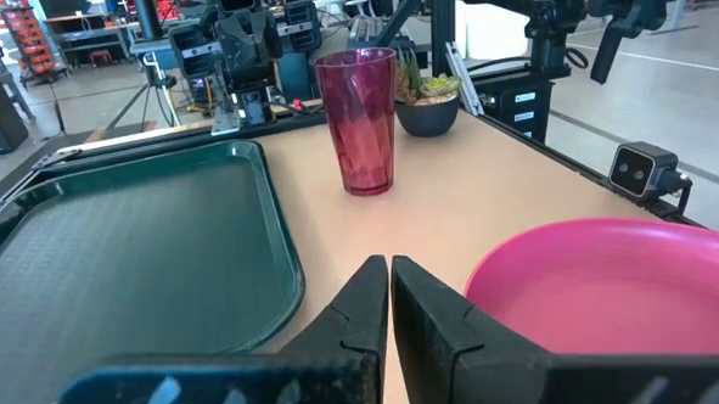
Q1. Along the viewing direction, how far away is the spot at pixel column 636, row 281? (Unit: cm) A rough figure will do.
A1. Somewhere near 31 cm.

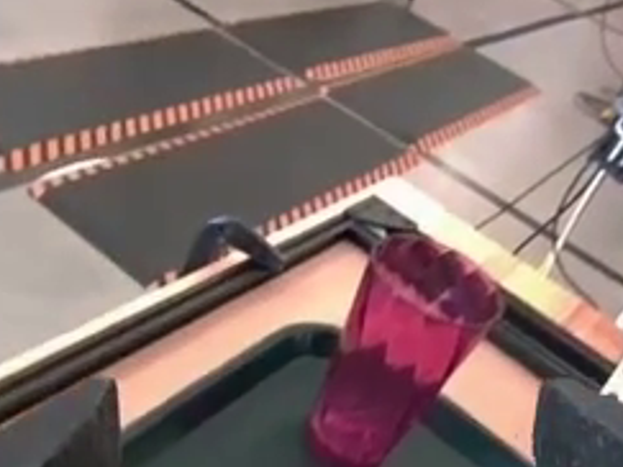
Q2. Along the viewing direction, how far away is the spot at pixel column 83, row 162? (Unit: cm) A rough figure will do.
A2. Somewhere near 227 cm.

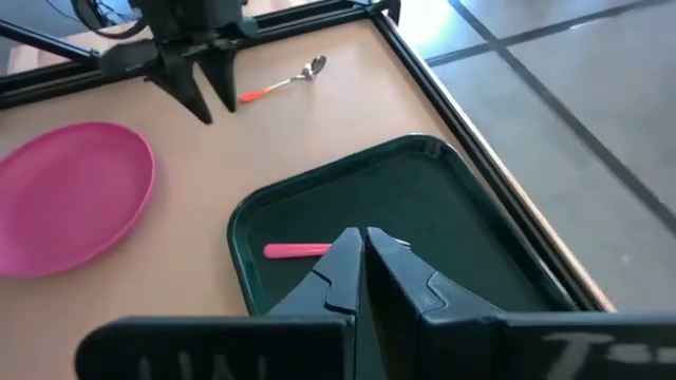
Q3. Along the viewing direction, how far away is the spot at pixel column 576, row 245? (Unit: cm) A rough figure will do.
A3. Somewhere near 137 cm.

